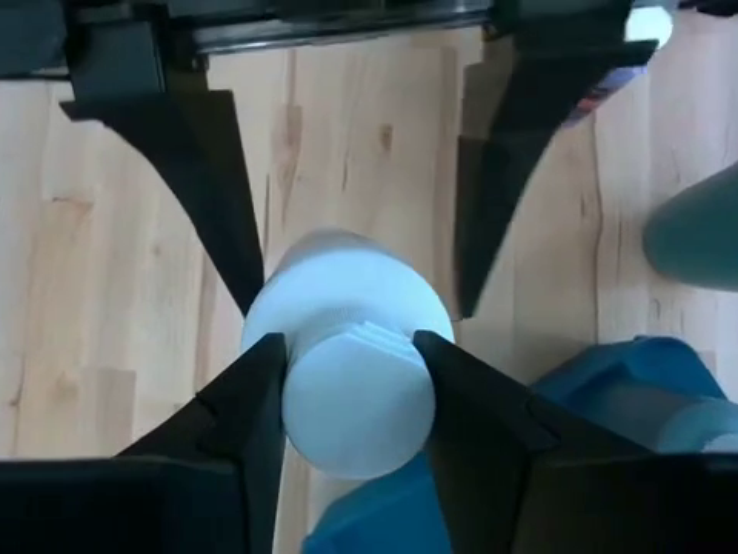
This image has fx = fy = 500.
Horizontal alignment with the teal cup requires moving which way, left or right?
Answer: Right.
how far forward along the gripper's pointing direction is the teal cup relative to the finger tips
Measure in cm.
Answer: 14.0 centimeters.
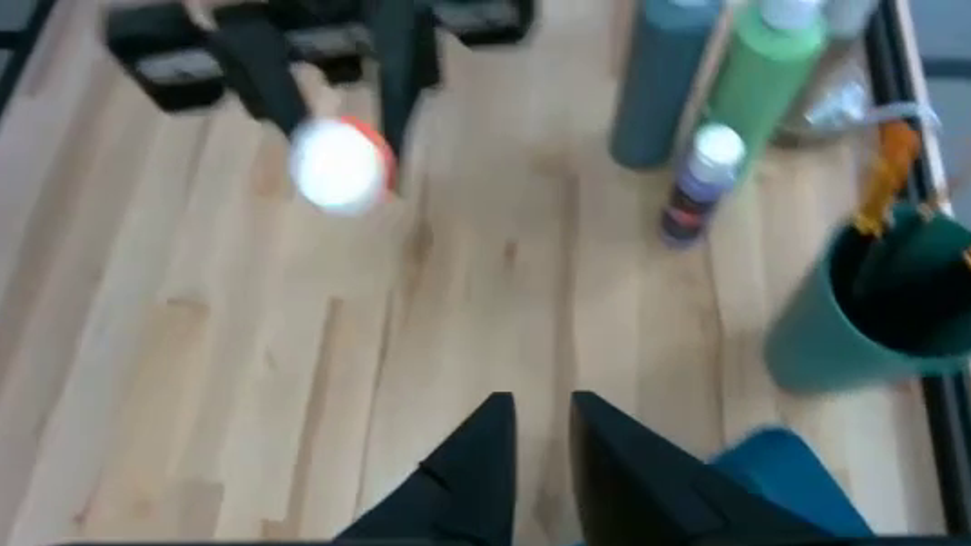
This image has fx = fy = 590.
Horizontal alignment with the teal cup requires moving which way, left or right?
Answer: Right.
how far forward along the gripper's pointing direction is the teal cup relative to the finger tips
Measure in cm.
Answer: 18.8 centimeters.
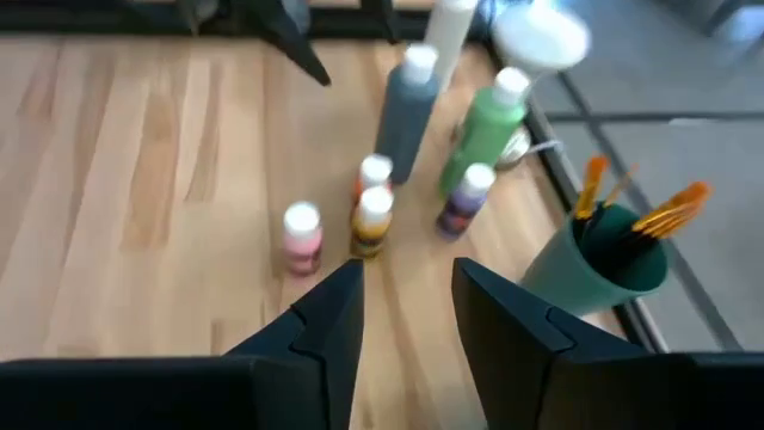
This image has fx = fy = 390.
Horizontal alignment with the teal cup requires moving which way, left or right?
Answer: Right.
how far forward along the gripper's pointing direction is the cap at [420, 57] relative to the finger tips
Measure in cm.
Answer: 26.7 centimeters.
